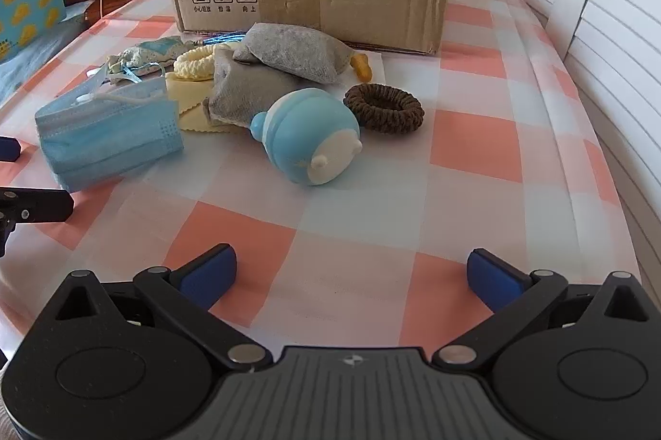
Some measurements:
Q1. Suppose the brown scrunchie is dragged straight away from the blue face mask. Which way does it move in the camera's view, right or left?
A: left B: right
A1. B

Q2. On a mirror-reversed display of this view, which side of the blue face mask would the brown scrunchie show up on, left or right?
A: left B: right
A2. A

